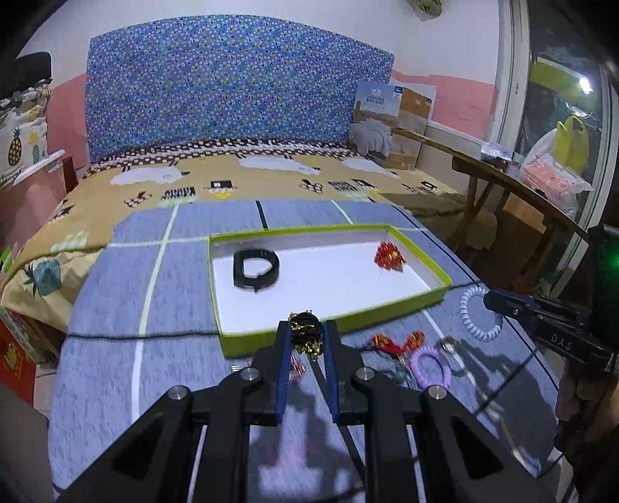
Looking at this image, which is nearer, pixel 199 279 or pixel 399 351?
pixel 399 351

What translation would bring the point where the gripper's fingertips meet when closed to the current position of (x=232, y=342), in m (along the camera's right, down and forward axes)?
(-0.057, 0.025, 0.042)

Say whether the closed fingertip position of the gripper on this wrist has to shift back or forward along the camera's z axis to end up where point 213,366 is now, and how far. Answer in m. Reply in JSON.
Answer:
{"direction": "forward", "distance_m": 0.045}

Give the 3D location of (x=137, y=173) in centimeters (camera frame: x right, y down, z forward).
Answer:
(-67.4, -37.2, 72.4)

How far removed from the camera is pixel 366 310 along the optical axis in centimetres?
20.9

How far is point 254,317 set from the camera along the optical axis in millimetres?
224

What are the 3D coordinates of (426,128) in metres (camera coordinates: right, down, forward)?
(0.780, -0.893, 1.211)

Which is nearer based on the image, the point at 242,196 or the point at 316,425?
the point at 316,425

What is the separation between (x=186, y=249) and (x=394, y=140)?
1278 mm

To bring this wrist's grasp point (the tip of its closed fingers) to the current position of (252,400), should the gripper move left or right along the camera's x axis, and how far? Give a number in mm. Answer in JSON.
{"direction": "left", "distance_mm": 17}

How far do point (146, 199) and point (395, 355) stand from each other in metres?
0.686

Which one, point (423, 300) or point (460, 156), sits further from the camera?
point (460, 156)

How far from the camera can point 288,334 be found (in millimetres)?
110

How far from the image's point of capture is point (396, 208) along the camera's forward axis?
52.0 cm

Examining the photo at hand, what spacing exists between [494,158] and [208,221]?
3.111 feet

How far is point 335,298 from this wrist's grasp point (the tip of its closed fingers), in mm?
136

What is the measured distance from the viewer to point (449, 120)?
1080mm

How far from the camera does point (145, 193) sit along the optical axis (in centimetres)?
57.6

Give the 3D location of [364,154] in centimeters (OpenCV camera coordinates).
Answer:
(36.6, -70.2, 135.3)

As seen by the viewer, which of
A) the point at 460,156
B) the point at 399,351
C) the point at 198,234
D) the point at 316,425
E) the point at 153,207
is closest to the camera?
the point at 316,425

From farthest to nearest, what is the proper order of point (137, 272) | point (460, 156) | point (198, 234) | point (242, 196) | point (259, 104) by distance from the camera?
point (259, 104)
point (242, 196)
point (460, 156)
point (198, 234)
point (137, 272)

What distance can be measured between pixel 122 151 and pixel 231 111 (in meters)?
0.672

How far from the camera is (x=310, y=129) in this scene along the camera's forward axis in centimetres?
133.6

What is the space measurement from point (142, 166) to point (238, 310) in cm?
98.9

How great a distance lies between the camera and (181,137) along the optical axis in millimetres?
1054

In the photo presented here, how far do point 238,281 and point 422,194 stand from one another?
0.922 m

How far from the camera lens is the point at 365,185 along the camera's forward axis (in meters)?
0.868
